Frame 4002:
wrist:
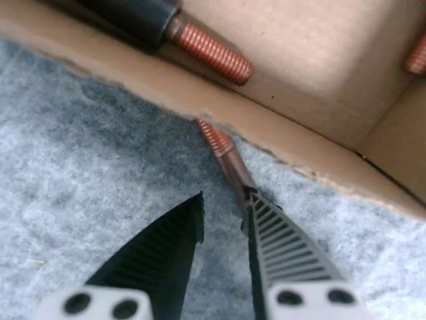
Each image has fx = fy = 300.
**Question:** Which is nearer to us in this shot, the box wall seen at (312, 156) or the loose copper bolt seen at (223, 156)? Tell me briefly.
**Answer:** Closer: the box wall

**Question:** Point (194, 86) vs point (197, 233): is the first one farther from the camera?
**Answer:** No

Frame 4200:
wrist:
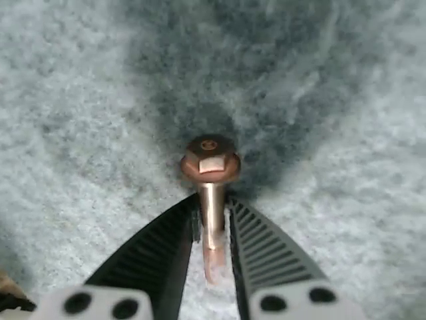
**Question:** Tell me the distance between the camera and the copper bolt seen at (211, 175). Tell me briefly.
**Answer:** Close to 3.8 inches.

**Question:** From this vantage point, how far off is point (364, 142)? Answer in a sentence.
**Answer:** Its depth is about 3.5 inches.

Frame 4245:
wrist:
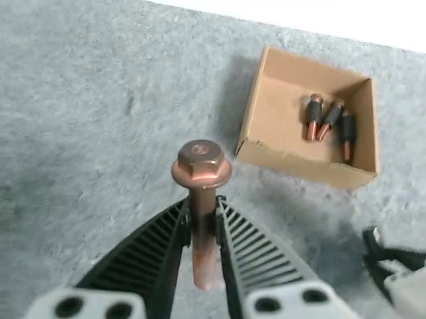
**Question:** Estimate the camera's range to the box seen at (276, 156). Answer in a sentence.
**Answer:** Its depth is about 12.7 inches.

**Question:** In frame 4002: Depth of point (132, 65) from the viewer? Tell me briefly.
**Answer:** 3.2 inches from the camera.

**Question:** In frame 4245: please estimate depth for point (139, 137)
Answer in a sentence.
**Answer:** Its depth is about 13.7 inches.

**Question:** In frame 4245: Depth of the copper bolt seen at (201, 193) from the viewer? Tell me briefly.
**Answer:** Around 4.6 inches.

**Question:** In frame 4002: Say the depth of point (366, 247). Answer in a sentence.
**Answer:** Its depth is about 5.8 inches.

